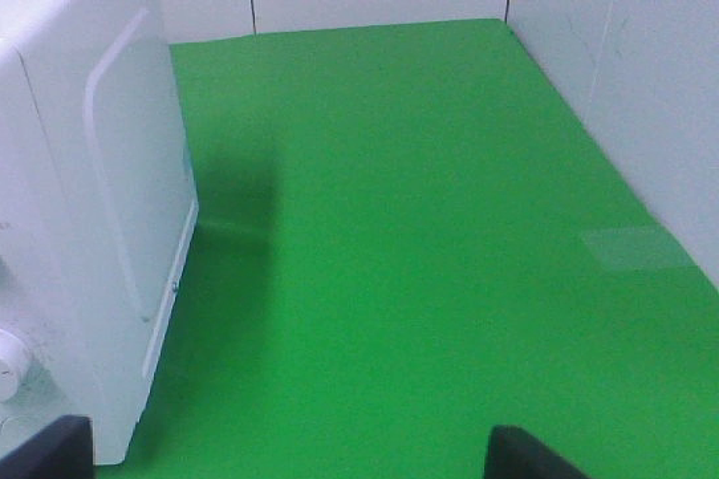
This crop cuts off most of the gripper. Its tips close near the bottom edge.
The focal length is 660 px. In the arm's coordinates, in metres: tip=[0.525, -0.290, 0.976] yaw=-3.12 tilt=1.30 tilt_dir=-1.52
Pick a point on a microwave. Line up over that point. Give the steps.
Microwave: pixel (33, 195)
Spot straight below the gripper: below the picture
Error right in the picture ≈ -0.108 m
Error up in the picture ≈ 0.169 m
Picture right, in the arm's axes = (cos(yaw), sin(yaw)) = (cos(-3.12), sin(-3.12)) = (-1.000, -0.022)
Picture up, in the arm's axes = (-sin(yaw), cos(yaw)) = (0.022, -1.000)
Move = error right * picture right + error up * picture up = -0.108 * (-1.000, -0.022) + 0.169 * (0.022, -1.000) = (0.112, -0.167) m
Goal = tip + move = (0.525, -0.290) + (0.112, -0.167) = (0.637, -0.457) m
Length of the move = sqrt(0.112^2 + (-0.167)^2) = 0.201 m
Lined up before the move (within 0.02 m)? 0.201 >= 0.02, so no
